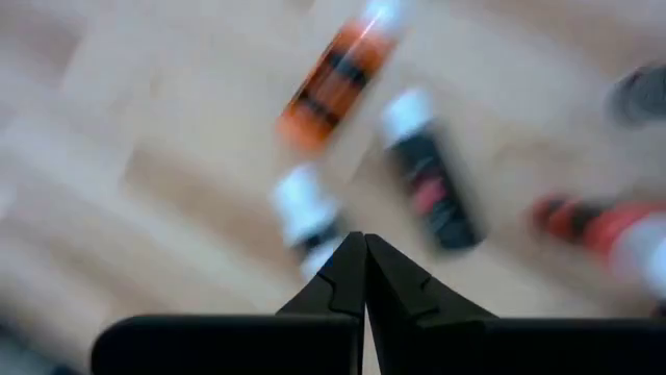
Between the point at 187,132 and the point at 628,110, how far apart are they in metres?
0.289

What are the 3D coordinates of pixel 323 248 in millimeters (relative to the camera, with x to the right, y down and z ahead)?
(-6, 36, 206)

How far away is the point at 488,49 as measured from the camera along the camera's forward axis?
8.58 inches

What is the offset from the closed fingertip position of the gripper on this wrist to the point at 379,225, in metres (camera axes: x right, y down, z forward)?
(0.021, 0.007, 0.125)

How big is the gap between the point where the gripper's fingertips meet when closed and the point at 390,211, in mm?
127

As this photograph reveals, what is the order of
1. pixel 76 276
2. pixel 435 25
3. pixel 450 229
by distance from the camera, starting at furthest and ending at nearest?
pixel 76 276, pixel 435 25, pixel 450 229

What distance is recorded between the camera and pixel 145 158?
0.824 ft

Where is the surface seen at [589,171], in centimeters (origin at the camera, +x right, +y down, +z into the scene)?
(16.5, -1.2, 21.6)

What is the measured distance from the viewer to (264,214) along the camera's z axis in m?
0.243

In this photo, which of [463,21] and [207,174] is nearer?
[463,21]

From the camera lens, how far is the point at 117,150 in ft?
0.832

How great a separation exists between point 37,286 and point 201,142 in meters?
0.183

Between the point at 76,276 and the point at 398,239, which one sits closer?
the point at 398,239

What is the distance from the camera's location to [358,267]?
0.260ft

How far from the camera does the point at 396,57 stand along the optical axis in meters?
0.225

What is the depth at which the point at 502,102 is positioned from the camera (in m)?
0.219

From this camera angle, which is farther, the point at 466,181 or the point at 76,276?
the point at 76,276

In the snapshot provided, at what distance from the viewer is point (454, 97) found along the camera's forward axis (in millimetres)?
223

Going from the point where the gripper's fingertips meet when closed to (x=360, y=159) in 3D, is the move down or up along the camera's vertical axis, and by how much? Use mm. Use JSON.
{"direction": "up", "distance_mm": 39}

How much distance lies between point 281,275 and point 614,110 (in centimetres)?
24.5

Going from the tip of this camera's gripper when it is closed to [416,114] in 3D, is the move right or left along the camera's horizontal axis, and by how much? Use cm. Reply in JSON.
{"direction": "right", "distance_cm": 3.8}

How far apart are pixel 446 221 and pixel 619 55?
0.152 metres

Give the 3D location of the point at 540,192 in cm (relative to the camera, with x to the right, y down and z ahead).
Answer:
(13.6, 0.2, 22.0)

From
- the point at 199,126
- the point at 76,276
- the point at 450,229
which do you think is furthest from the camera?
the point at 76,276

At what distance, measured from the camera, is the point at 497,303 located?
22.9 centimetres

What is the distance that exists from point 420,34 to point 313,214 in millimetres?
137

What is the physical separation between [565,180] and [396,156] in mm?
113
